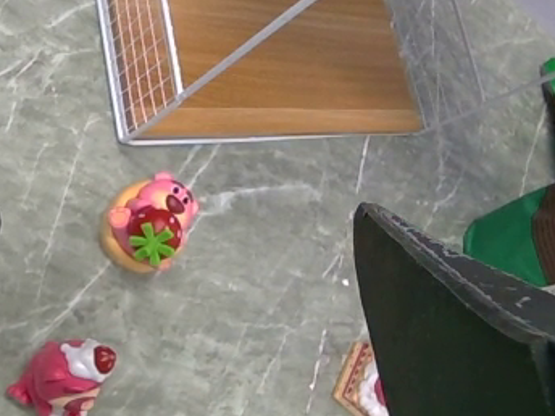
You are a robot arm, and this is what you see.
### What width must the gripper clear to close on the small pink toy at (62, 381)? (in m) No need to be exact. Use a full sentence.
The true width of the small pink toy at (62, 381) is 0.04 m.

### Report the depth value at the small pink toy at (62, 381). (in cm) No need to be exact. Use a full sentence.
Seen from the camera, the small pink toy at (62, 381) lies at a depth of 31 cm.

